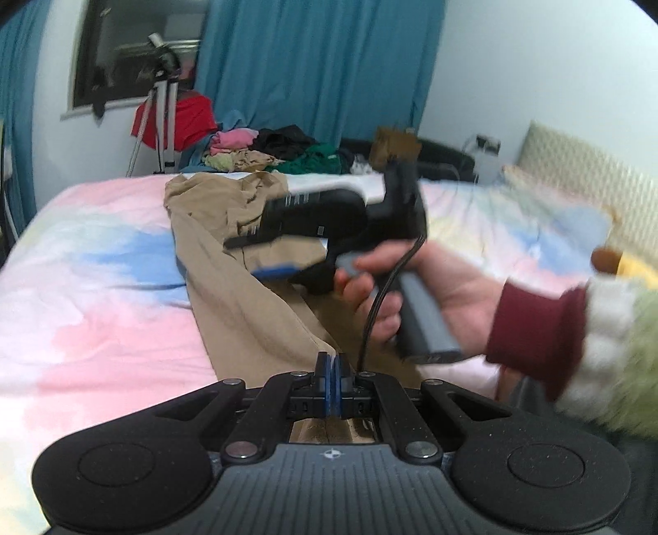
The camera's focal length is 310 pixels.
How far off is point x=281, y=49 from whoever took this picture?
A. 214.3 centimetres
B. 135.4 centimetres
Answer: B.
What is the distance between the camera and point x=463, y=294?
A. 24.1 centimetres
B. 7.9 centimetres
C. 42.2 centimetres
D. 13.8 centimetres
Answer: A.
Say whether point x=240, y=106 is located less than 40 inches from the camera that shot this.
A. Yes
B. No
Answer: B.
